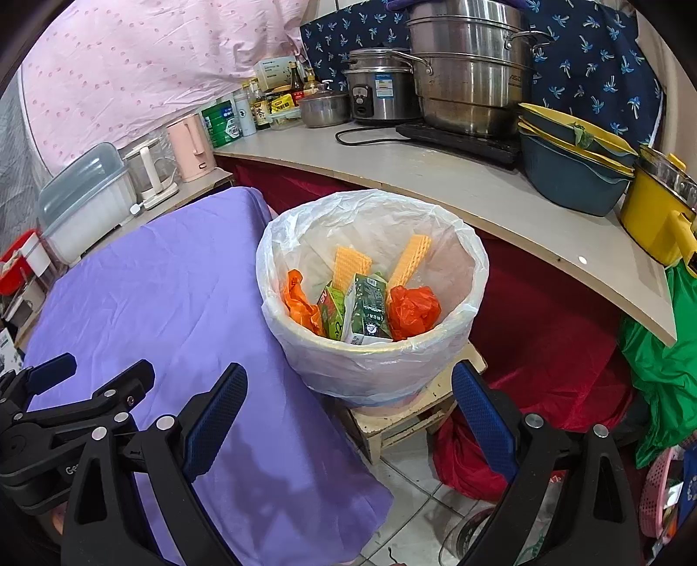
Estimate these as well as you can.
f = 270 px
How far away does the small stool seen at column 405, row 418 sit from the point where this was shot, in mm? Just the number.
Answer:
420
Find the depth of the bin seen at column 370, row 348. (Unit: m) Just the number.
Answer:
0.209
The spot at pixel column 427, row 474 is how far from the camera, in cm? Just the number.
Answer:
70.4
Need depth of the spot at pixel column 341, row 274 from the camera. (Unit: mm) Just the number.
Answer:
392
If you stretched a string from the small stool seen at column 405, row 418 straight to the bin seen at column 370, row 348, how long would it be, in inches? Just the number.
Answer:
11.1
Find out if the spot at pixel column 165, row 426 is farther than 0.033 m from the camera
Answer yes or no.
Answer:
Yes
